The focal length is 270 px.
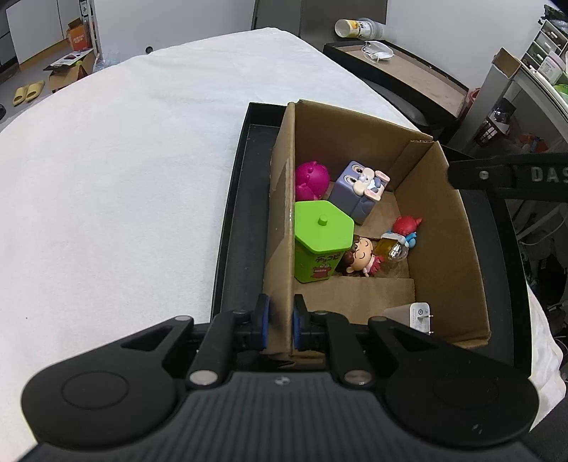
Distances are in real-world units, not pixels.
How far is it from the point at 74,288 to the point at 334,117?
290 mm

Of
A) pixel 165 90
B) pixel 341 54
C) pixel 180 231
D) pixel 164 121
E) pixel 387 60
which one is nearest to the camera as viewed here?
pixel 180 231

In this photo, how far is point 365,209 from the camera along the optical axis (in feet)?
0.793

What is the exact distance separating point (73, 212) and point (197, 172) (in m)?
0.154

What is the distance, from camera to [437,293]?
20.0cm

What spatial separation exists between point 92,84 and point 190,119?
0.264m

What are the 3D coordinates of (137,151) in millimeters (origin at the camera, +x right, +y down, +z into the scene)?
(-175, -104, 280)

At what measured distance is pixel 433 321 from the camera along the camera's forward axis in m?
0.199

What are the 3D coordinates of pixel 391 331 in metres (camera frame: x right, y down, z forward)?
(0.040, 0.034, 0.084)

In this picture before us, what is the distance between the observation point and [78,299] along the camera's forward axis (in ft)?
0.622

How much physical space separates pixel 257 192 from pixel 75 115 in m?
0.344

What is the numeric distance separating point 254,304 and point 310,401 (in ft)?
0.568

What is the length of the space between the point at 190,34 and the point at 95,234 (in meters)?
1.475

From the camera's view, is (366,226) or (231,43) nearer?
(366,226)

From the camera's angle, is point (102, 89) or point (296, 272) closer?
point (296, 272)

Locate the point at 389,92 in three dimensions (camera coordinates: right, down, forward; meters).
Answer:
(0.238, -0.313, 0.479)

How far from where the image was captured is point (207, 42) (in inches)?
17.27

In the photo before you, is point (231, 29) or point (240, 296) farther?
point (231, 29)

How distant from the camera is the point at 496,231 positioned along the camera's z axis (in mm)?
322

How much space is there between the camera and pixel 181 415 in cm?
4.4

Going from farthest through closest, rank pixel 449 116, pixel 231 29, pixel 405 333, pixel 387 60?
pixel 231 29, pixel 387 60, pixel 449 116, pixel 405 333

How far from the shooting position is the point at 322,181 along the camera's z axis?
23.9 cm

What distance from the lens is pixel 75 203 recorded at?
0.766 feet
